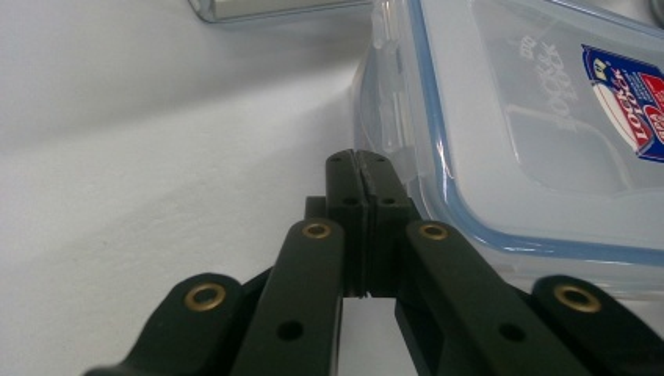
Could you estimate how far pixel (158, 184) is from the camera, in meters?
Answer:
approximately 0.127 m
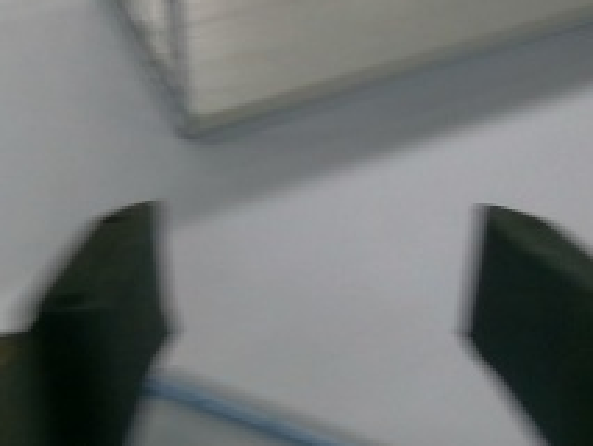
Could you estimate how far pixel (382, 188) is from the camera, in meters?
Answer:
approximately 0.269 m
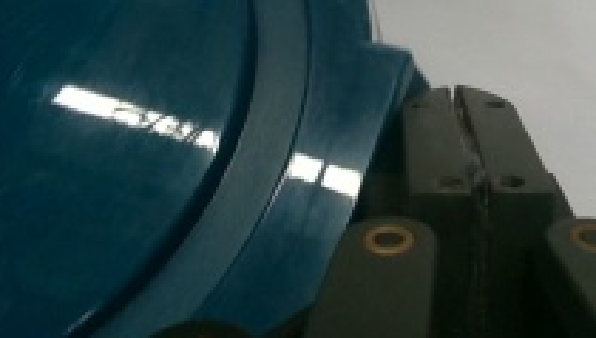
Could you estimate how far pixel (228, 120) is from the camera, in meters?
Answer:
approximately 0.095 m
